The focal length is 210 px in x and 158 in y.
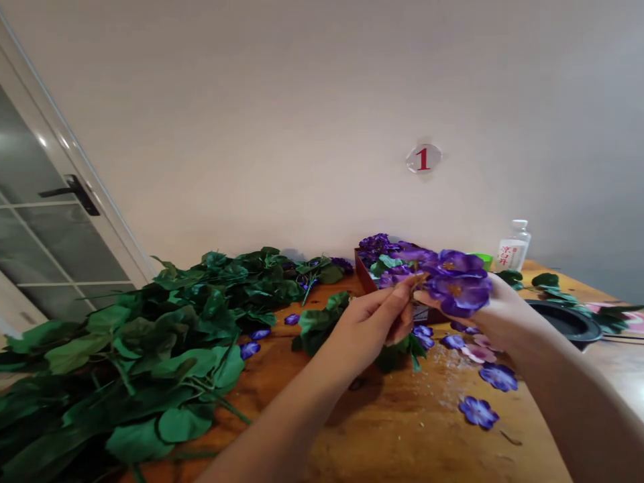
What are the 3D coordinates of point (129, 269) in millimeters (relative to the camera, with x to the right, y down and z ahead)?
(-763, 151, 945)

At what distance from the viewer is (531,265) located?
61.2cm

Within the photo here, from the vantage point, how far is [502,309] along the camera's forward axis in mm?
148

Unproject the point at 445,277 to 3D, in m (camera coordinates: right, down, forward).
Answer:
(0.095, 0.037, 0.150)

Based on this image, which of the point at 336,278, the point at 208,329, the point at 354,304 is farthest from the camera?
the point at 336,278

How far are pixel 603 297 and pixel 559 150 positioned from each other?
537mm

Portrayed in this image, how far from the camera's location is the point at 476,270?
0.15 meters

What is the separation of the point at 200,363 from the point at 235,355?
7.1cm

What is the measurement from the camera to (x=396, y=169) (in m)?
0.61

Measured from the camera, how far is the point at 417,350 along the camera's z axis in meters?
0.27

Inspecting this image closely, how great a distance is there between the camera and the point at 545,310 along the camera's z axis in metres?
0.33

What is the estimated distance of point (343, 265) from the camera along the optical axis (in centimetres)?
70.0

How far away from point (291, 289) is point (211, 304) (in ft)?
0.64

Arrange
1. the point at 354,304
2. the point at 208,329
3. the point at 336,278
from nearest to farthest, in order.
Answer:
the point at 354,304, the point at 208,329, the point at 336,278

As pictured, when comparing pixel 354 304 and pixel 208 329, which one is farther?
pixel 208 329

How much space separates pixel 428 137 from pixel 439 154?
68 millimetres

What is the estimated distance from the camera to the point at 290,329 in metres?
0.48

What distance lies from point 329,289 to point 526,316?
1.763ft

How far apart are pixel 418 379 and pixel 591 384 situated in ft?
0.78

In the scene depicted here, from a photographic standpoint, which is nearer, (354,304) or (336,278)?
(354,304)

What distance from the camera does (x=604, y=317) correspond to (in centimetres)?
37.2

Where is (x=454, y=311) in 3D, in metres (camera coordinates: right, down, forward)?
(0.093, 0.066, 0.137)
